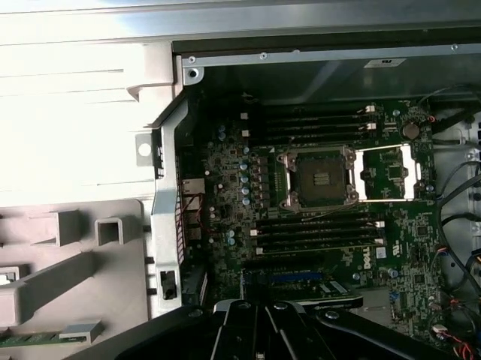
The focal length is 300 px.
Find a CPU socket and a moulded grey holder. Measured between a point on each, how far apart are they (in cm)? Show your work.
CPU socket: pixel (319, 172), depth ≈ 35.7 cm
Moulded grey holder: pixel (122, 229), depth ≈ 32.9 cm
Offset across the image ≈ 23.4 cm
Depth offset = 35.7 - 32.9 = 2.8 cm
Distance = √(offset across the image² + depth offset²) = √(23.4² + 2.8²) = 23.6 cm
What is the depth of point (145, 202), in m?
0.37
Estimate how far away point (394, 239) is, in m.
0.36
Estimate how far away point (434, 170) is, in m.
0.36
